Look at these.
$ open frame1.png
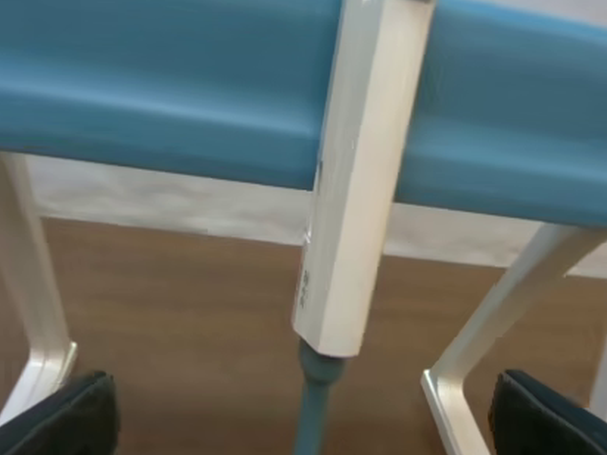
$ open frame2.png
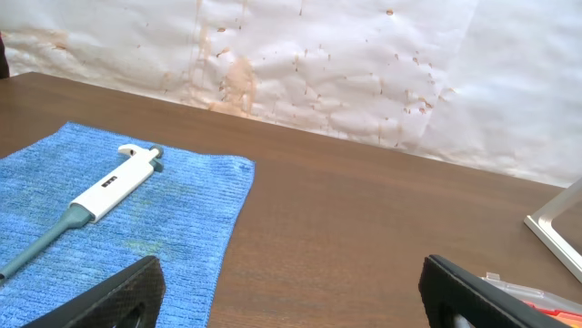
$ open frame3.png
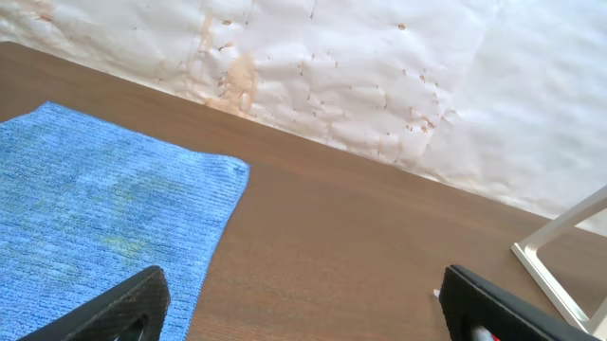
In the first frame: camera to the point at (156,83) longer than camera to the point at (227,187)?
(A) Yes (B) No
B
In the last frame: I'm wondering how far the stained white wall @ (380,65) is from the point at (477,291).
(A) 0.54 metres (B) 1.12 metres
A
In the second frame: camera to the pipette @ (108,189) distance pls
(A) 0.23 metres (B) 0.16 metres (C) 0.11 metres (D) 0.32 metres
D
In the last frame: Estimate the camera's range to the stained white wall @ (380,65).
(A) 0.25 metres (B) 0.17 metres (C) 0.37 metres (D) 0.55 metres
D
